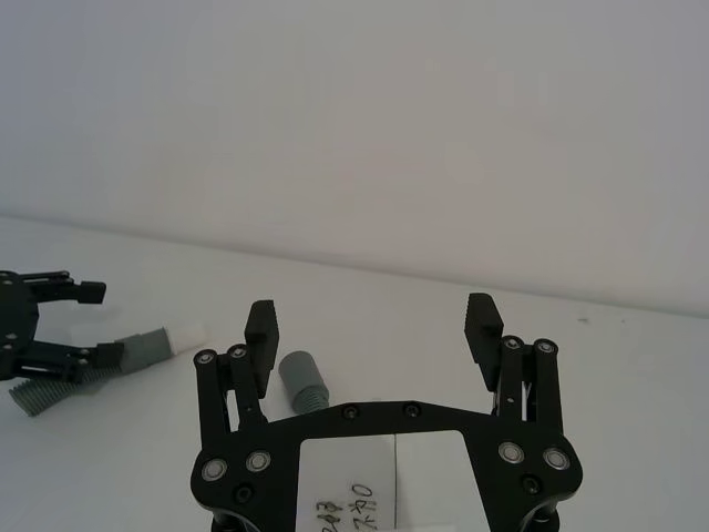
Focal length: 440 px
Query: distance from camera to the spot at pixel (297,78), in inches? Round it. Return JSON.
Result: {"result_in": 15}
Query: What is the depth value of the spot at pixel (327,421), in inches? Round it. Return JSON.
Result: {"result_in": 5}
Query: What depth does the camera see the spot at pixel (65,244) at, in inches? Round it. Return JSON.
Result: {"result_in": 20}
